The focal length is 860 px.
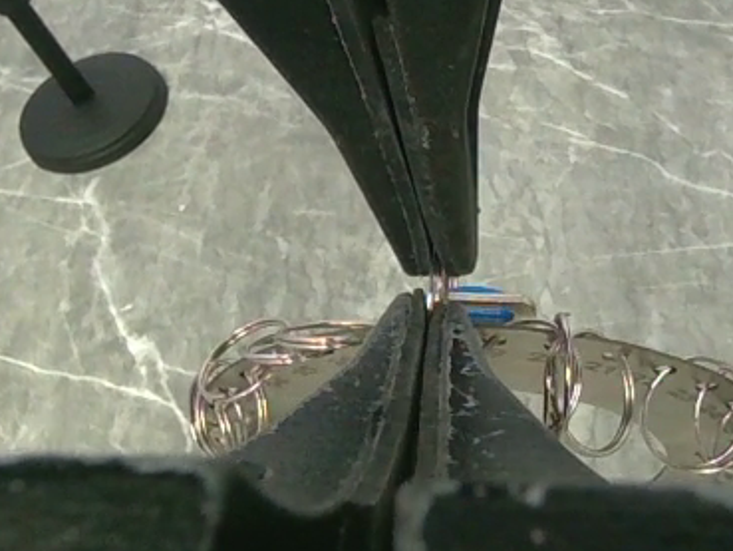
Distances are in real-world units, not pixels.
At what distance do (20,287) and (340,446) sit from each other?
1.799ft

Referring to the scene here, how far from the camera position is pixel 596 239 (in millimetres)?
490

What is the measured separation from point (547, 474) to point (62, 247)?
0.565 metres

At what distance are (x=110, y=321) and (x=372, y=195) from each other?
45.6 centimetres

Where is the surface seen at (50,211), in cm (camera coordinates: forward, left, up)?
(62.0, 21.6, 4.5)

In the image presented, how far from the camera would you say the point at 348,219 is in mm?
547

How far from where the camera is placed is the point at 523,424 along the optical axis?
0.297ft

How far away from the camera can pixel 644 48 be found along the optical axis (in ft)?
1.832

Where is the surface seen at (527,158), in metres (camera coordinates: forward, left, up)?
(0.535, -0.103, 0.075)

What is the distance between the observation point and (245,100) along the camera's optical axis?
631 millimetres

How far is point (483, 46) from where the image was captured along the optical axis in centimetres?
10.3

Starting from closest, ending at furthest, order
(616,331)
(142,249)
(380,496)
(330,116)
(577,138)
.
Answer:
1. (380,496)
2. (330,116)
3. (616,331)
4. (577,138)
5. (142,249)

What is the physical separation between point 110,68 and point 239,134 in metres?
0.133

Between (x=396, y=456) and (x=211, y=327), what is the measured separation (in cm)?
45.6

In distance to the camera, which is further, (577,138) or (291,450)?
(577,138)

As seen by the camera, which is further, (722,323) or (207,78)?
(207,78)

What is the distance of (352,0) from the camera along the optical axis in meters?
0.097

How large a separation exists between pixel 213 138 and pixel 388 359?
527 mm

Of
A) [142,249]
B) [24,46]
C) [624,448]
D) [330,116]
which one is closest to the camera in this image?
[330,116]

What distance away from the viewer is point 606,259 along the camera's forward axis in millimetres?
481

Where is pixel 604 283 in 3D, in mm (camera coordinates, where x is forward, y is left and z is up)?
(474, -135, -4)

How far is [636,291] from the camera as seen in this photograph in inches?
18.34

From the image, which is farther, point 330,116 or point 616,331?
point 616,331
